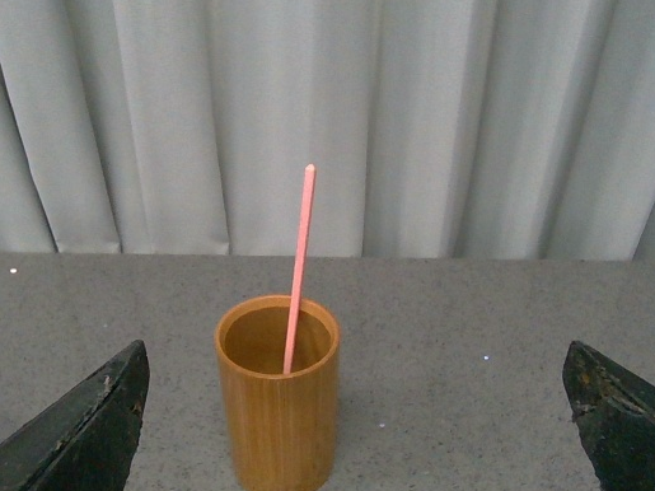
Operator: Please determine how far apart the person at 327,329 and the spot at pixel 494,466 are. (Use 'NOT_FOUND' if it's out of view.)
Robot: NOT_FOUND
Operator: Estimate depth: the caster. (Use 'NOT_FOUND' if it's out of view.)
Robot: NOT_FOUND
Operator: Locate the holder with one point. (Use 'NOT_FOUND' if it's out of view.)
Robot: 277,400
